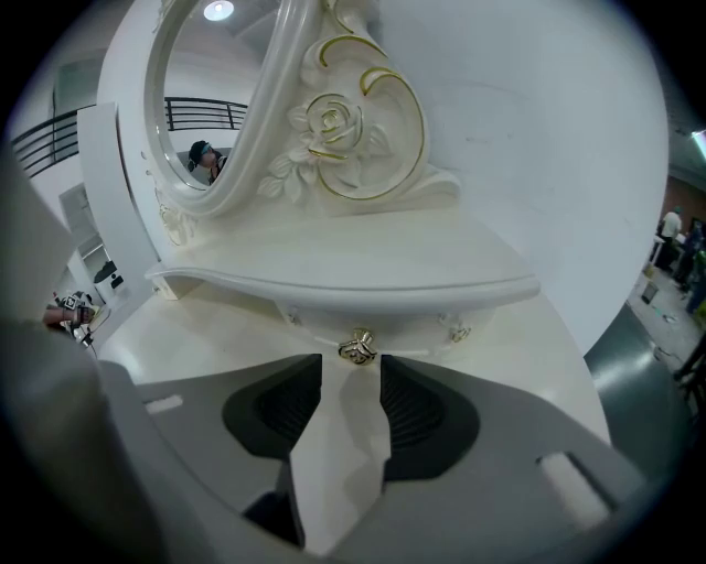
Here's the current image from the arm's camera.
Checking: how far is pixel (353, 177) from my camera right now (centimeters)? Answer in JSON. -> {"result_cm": 16}
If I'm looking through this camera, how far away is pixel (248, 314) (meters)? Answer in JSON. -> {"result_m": 0.22}
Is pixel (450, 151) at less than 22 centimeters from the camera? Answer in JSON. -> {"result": true}
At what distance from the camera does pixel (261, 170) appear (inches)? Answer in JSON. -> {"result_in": 7}
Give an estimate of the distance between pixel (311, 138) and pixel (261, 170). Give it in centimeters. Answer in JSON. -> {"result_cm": 8}
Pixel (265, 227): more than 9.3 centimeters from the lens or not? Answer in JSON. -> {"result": true}
